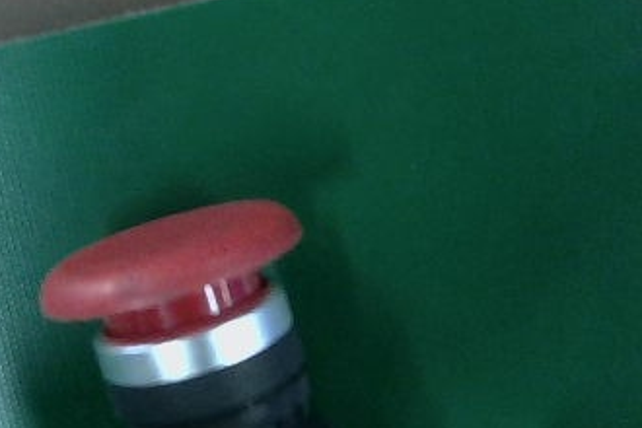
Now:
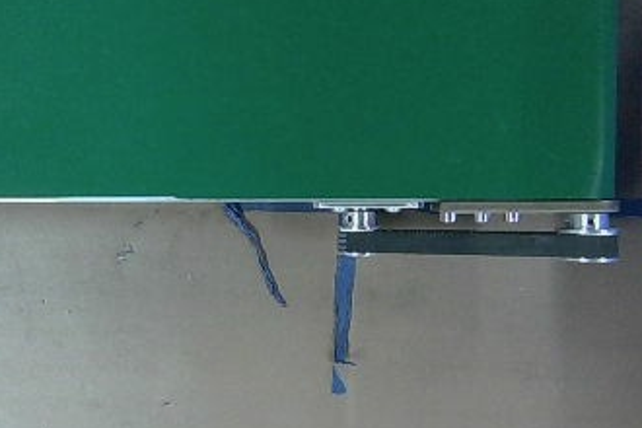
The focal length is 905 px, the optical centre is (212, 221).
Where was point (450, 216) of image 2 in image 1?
out of view
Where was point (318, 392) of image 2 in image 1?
out of view
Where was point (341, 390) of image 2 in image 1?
out of view
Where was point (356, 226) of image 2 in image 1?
out of view
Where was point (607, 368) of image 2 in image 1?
out of view
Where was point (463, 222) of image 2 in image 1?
out of view
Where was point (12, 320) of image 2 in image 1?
out of view
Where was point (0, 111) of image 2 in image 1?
out of view
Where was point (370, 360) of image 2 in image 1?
out of view
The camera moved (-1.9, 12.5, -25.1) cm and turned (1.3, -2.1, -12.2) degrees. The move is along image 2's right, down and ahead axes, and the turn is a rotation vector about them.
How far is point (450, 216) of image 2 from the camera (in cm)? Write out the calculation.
Same point in image 1: out of view, so can't triangulate
Estimated depth ≈ 40.7 cm
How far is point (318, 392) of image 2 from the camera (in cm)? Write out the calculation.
Same point in image 1: out of view, so can't triangulate
Estimated depth ≈ 48.1 cm
